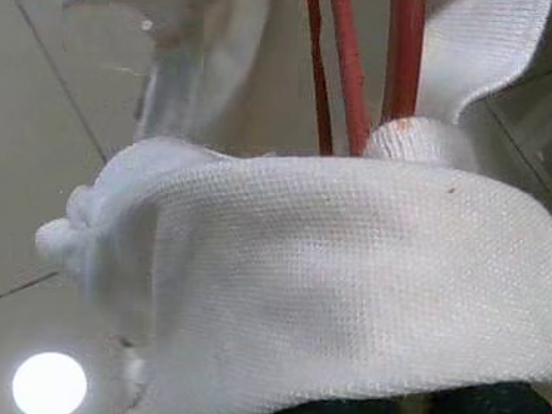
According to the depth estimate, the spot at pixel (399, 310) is 62 millimeters from the camera.
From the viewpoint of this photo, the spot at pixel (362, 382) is 60 millimeters away.
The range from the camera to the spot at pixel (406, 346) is 61 millimeters.
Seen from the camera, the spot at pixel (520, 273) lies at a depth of 68 millimeters.
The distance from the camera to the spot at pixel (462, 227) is 67 millimeters.
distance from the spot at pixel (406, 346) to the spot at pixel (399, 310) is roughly 4 millimeters
